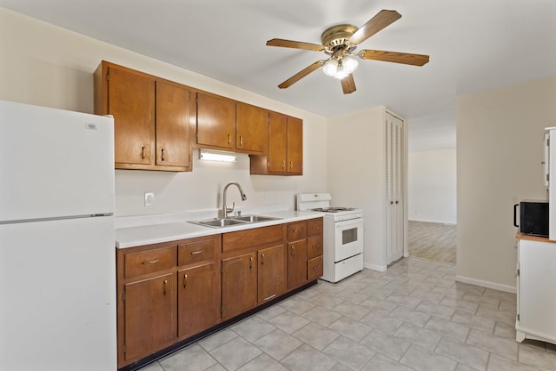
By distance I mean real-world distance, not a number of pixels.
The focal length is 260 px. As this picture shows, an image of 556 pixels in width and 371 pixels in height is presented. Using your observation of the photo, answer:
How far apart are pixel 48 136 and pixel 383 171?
377 centimetres

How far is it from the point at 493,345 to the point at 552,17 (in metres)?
2.49

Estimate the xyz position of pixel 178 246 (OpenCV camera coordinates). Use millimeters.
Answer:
(-769, 474, 1974)

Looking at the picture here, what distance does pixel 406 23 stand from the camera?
1887mm

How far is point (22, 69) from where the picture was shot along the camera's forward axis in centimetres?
181

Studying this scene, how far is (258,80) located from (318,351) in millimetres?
2733

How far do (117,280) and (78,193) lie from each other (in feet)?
2.03

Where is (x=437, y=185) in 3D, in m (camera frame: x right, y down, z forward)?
(5.28, 0.00, 8.54)

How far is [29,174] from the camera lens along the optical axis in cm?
136

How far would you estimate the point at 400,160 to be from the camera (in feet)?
14.8

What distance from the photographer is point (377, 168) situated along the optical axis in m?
3.89

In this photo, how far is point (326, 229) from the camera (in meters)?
3.45

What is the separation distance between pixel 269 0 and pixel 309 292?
9.67 ft

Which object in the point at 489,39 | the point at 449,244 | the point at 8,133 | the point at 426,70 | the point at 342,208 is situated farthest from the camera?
the point at 449,244

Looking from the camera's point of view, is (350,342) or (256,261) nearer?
(350,342)

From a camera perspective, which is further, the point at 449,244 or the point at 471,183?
the point at 449,244

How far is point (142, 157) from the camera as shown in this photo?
82.9 inches

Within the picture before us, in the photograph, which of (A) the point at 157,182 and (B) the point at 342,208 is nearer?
(A) the point at 157,182

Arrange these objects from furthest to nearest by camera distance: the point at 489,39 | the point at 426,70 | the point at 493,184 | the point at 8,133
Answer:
the point at 493,184 > the point at 426,70 > the point at 489,39 > the point at 8,133

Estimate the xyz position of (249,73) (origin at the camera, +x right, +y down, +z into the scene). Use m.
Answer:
(-0.31, -1.20, 2.76)

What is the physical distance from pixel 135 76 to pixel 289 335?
2519 mm

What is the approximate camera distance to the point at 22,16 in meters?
1.81

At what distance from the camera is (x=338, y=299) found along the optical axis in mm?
2929
